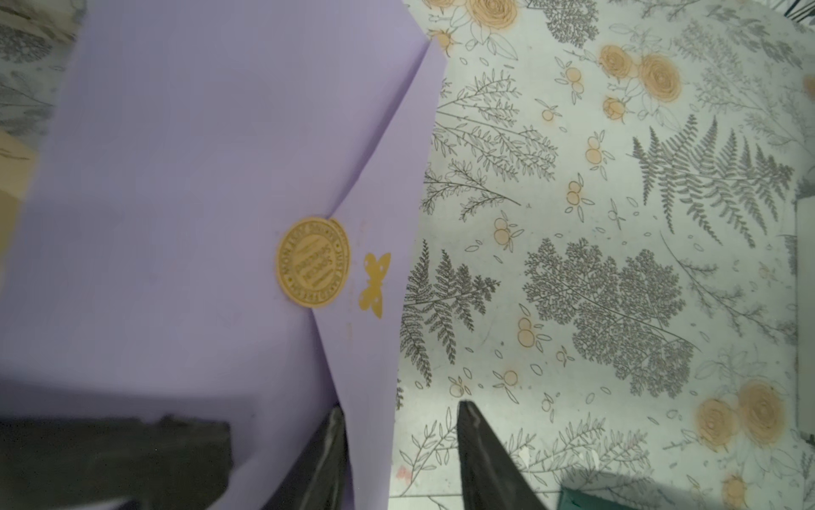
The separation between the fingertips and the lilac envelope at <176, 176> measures 3.6 in.
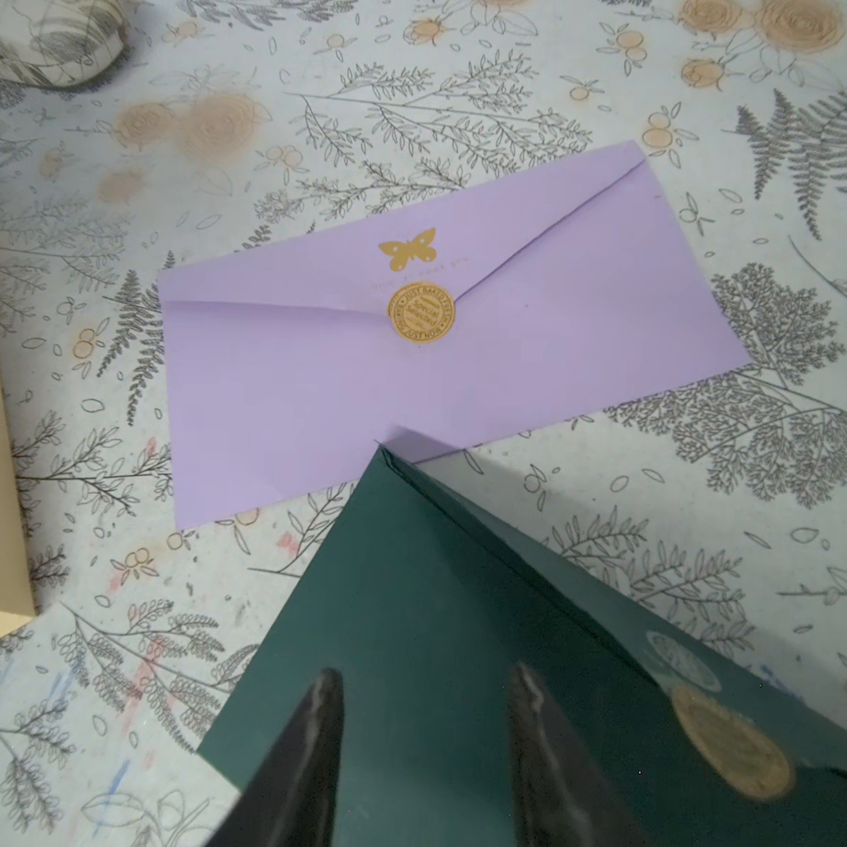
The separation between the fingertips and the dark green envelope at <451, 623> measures 2.5 in.
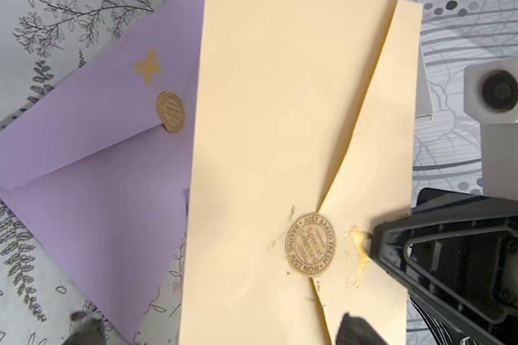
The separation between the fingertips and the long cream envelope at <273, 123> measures 3.2 in.
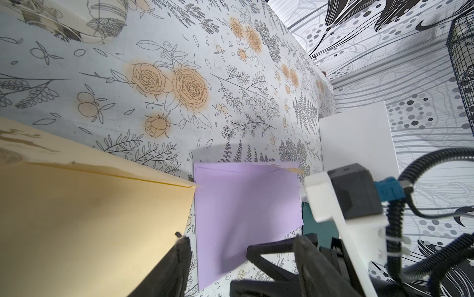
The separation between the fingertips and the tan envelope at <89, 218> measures 3.8 in.
